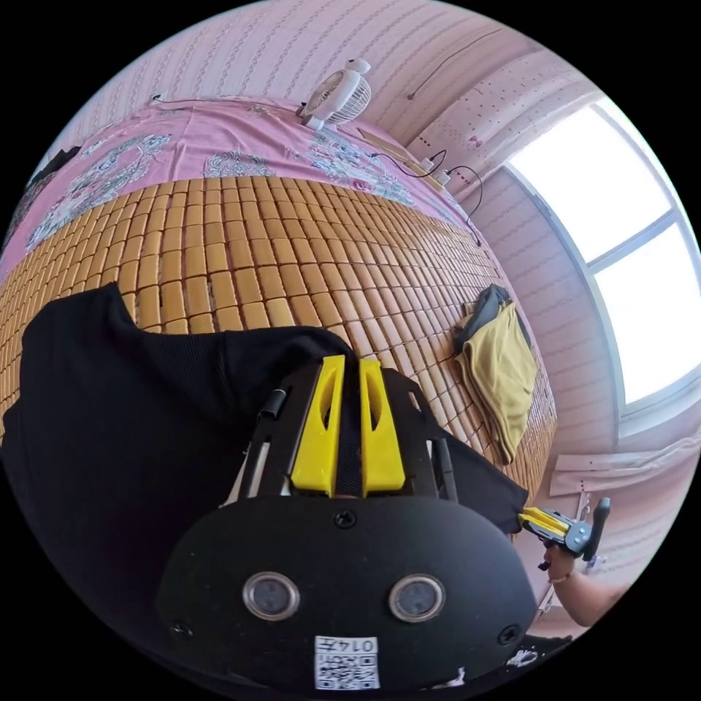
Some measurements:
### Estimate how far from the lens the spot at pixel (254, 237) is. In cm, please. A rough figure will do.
24 cm

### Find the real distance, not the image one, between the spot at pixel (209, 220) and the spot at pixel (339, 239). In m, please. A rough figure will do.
0.21 m

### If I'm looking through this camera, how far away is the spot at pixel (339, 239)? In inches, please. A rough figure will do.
13 in

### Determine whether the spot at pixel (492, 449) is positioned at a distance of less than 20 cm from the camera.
No

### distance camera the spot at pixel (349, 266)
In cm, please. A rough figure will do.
31 cm

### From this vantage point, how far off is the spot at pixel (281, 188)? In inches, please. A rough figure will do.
12 in

